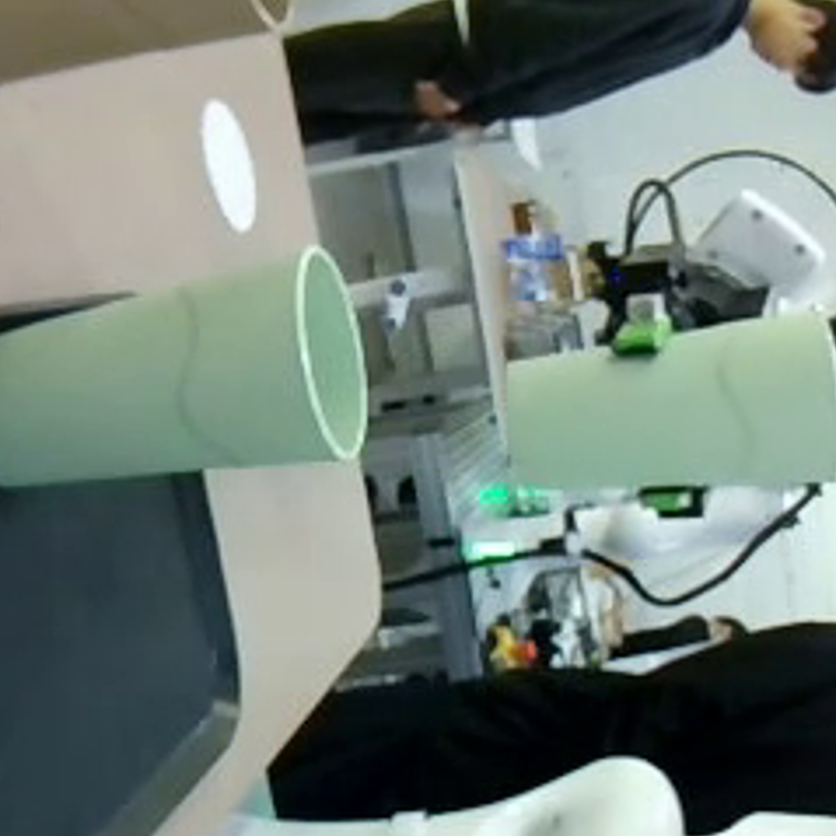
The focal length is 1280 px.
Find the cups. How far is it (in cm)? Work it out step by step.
Pixel: (166, 379)
Edge pixels: (151, 296), (167, 473)
Apparent span = sqrt((167 - 151)^2 + (473 - 296)^2) = 178 px
Actual span: about 7.1 cm
Distance from the camera = focal length * actual span / apparent span = 1280 * 7.1 / 178 = 51.1 cm
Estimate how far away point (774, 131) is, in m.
4.73
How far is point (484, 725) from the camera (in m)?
1.35
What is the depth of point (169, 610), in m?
0.71
